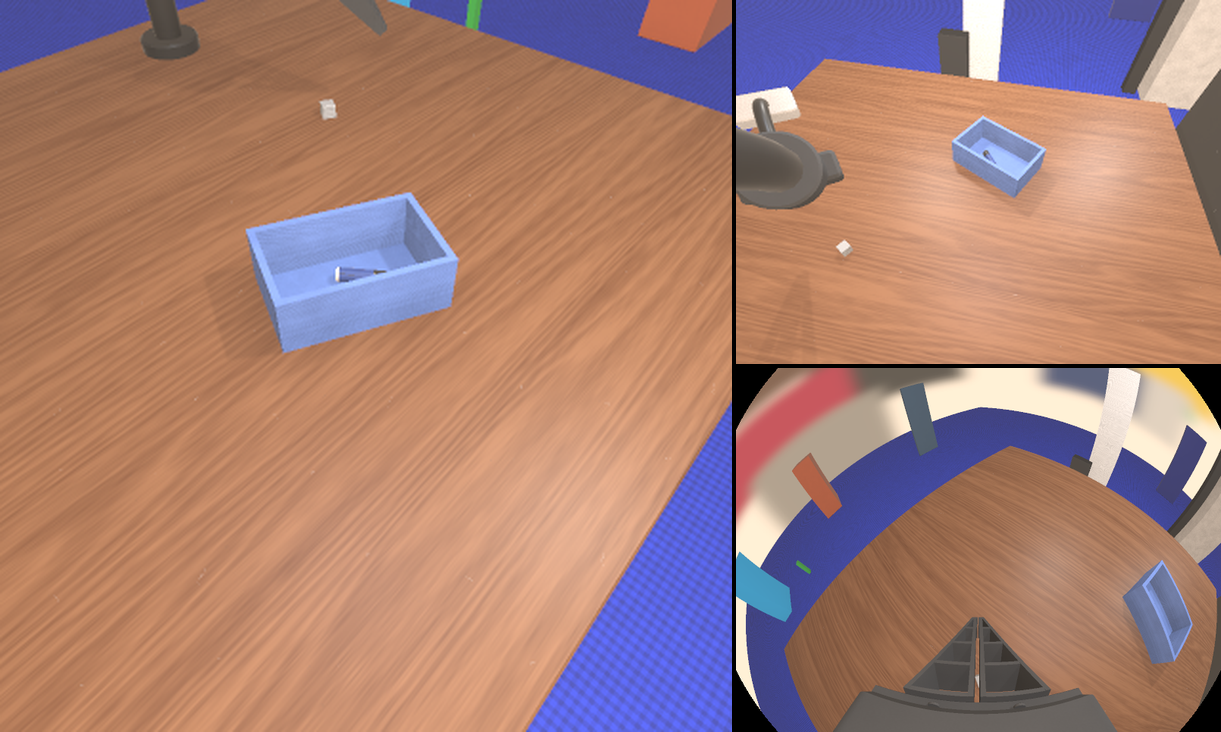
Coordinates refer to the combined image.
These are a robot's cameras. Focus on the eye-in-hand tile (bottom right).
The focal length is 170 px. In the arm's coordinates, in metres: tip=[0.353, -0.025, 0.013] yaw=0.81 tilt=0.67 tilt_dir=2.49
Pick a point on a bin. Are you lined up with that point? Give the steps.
Bin: at (1150, 614)
Going straight down, the gripper lands at: (984, 631)
Offset right in the picture ≈ 0.285 m
Offset up in the picture ≈ -0.022 m, after correcting for the viewing angle (in raw pixels, the point is above the landing spot)
Picture right, in the arm's axes = (cos(yaw), sin(yaw)) = (cos(0.81), sin(0.81)) = (0.689, 0.724)
Picture up, in the arm's axes = (-sin(yaw), cos(yaw)) = (-0.724, 0.689)
Move = offset right × picture right + offset up × picture up = 0.285 × (0.689, 0.724) + (-0.022) × (-0.724, 0.689) = (0.212, 0.191) m
Target = tip + move = (0.353, -0.025) + (0.212, 0.191) = (0.565, 0.166) m
Length of the move = √(0.212² + 0.191²) = 0.285 m
Lined up (within 0.02 m)? 0.285 ≥ 0.02, so no
